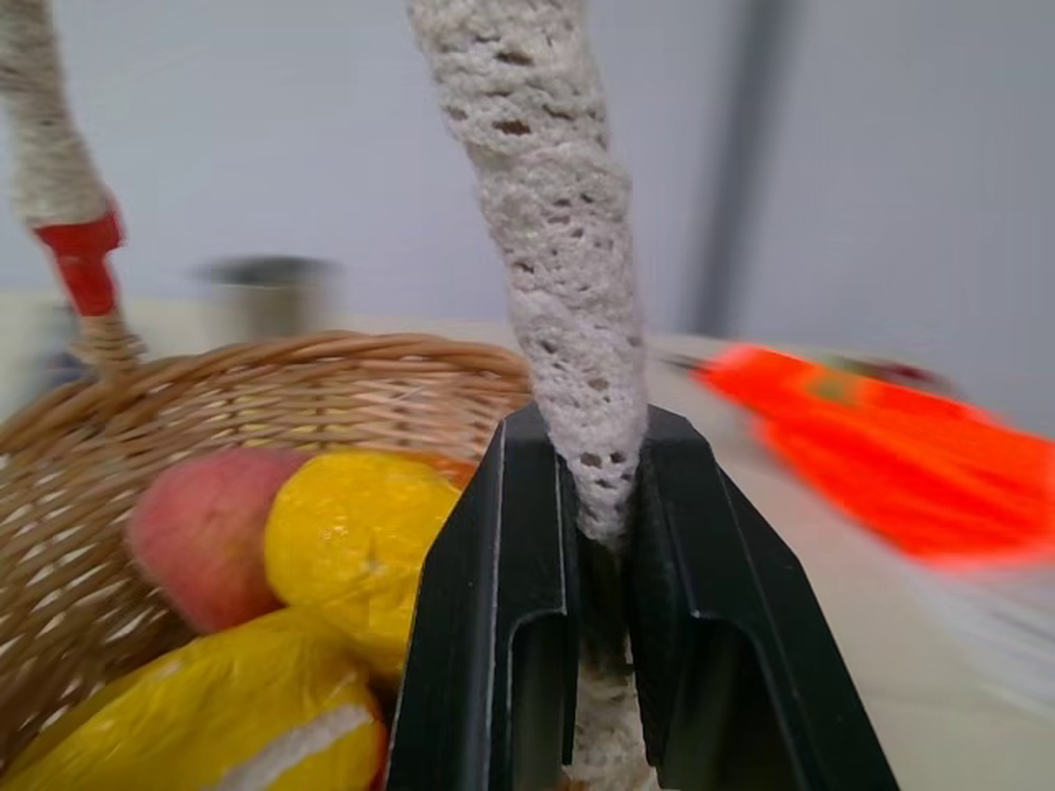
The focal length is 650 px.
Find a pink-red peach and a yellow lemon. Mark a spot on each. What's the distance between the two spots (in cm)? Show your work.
Pink-red peach: pixel (205, 528), depth ~ 18.7 cm
Yellow lemon: pixel (356, 538), depth ~ 16.5 cm
Offset in the image plane ~ 5.0 cm
Depth offset = 18.7 - 16.5 = 2.2 cm
Total distance = sqrt(offset in the image plane**2 + depth offset**2) = sqrt(5.0**2 + 2.2**2) = 5.5 cm
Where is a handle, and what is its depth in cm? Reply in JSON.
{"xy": [538, 200], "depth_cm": 6.3}
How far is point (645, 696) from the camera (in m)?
0.07
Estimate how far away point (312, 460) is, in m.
0.19
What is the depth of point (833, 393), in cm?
43.5
